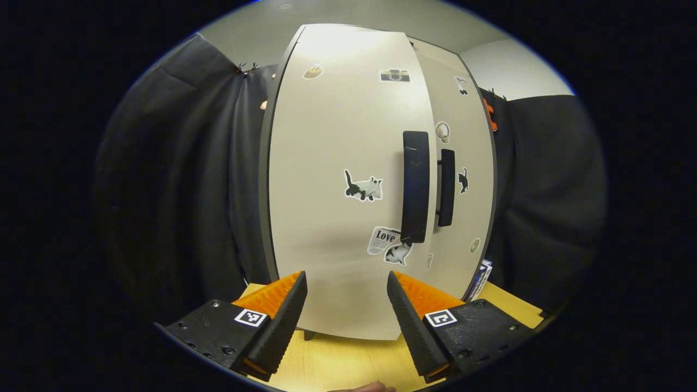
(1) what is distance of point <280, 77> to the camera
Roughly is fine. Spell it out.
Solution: two hundred twenty-six millimetres
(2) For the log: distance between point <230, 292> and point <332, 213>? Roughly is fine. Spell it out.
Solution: seven hundred eighty-nine millimetres
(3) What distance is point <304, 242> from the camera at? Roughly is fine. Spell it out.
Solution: two hundred forty-seven millimetres
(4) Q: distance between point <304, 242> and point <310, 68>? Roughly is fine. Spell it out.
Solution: three hundred thirty-seven millimetres
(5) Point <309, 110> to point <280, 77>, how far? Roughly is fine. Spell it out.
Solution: one hundred twenty millimetres
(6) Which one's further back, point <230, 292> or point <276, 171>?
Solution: point <230, 292>
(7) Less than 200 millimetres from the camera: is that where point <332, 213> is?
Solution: no
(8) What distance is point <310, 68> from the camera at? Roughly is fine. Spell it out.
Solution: two hundred twenty-one millimetres
